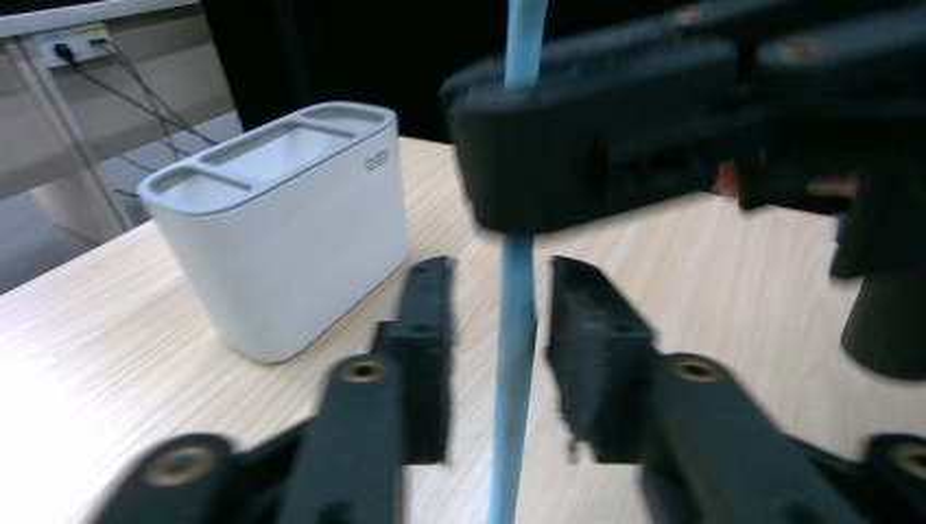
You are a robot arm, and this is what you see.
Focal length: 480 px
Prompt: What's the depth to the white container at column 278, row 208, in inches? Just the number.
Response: 9.5

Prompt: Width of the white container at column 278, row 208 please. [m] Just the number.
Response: 0.142

